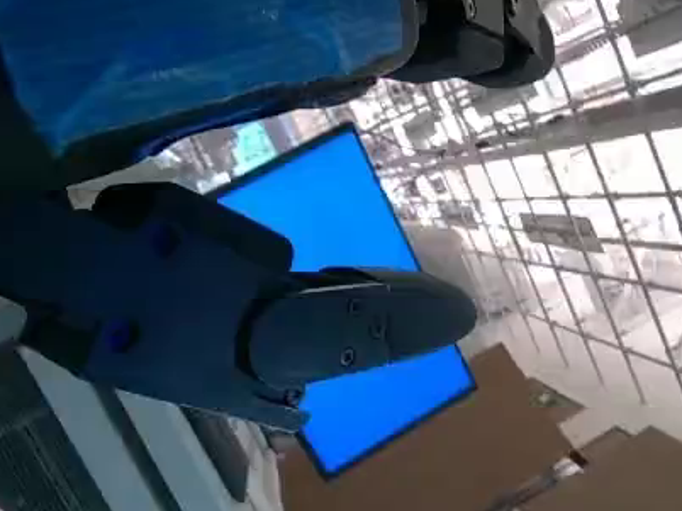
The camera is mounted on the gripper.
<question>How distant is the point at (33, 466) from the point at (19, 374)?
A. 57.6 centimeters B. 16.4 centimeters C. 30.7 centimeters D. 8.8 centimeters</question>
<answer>B.</answer>
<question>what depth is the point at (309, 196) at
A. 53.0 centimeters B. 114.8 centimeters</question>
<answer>B.</answer>
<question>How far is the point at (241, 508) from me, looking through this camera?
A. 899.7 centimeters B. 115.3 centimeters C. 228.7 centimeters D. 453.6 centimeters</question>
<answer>B.</answer>
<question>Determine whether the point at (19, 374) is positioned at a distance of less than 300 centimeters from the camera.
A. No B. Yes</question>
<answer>B.</answer>
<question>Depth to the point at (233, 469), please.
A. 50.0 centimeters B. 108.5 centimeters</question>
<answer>B.</answer>
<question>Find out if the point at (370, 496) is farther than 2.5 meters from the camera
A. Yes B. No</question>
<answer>A.</answer>
